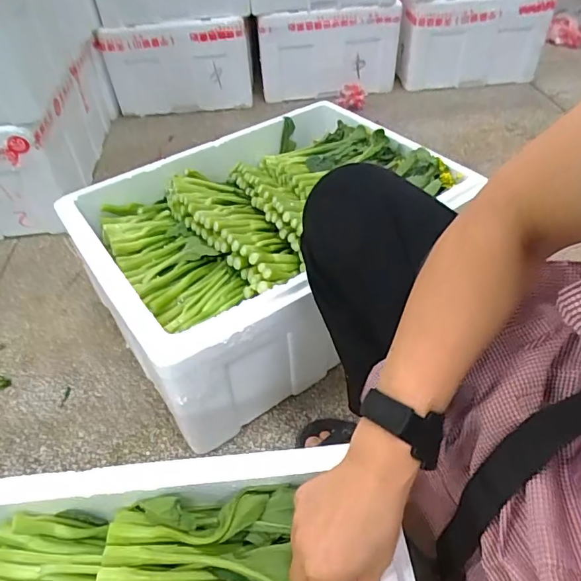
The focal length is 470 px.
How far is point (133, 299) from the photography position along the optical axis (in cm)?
59.2

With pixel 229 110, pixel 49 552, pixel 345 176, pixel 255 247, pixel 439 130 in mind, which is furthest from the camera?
pixel 229 110

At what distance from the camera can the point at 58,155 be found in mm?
1051

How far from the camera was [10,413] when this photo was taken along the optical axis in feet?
2.48

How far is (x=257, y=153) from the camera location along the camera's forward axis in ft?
3.16

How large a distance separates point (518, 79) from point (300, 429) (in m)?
1.43

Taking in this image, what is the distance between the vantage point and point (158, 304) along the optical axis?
627 mm

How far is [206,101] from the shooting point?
1525 millimetres

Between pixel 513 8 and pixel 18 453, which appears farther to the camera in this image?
pixel 513 8

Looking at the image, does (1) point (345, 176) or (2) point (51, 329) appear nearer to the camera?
(1) point (345, 176)

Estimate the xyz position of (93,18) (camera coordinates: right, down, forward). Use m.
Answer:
(-0.569, -0.787, 1.362)

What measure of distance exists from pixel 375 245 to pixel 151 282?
307mm

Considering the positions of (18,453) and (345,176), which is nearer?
(345,176)

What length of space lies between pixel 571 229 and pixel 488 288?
61 mm

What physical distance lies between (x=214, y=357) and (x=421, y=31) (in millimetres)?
1252

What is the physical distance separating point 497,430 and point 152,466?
11.84 inches

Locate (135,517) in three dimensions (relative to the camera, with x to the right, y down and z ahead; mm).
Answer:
(-140, 204, 425)

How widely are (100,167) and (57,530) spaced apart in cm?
112.1

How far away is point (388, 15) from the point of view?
1359 millimetres

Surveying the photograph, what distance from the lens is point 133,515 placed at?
1.397ft

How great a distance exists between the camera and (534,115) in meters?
1.41

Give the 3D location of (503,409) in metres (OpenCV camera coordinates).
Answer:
(0.149, 0.084, 0.330)

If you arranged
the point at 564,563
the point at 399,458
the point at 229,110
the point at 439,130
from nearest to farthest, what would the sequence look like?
1. the point at 564,563
2. the point at 399,458
3. the point at 439,130
4. the point at 229,110
